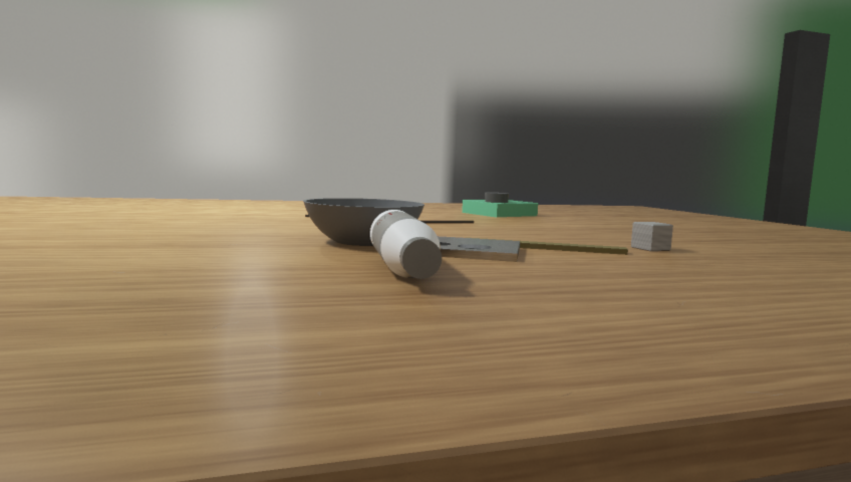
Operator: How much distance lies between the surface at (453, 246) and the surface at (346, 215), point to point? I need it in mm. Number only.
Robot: 117
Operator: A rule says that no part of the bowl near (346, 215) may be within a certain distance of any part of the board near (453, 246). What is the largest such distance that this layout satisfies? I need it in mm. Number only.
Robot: 24
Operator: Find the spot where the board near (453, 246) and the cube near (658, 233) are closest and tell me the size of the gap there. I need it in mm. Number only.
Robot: 153
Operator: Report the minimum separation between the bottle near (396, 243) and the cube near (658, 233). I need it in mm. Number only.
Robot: 296
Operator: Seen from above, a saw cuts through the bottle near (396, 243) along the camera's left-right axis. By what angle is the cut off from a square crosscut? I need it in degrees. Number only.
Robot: 11
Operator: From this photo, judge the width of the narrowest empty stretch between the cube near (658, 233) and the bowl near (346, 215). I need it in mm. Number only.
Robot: 261
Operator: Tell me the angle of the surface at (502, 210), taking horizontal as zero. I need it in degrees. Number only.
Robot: 90
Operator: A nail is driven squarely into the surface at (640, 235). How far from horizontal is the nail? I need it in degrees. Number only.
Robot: 0
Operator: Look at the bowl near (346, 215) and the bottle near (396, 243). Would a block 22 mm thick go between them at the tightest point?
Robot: yes
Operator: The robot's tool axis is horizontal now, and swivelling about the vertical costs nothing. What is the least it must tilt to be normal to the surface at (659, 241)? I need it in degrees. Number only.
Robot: 0
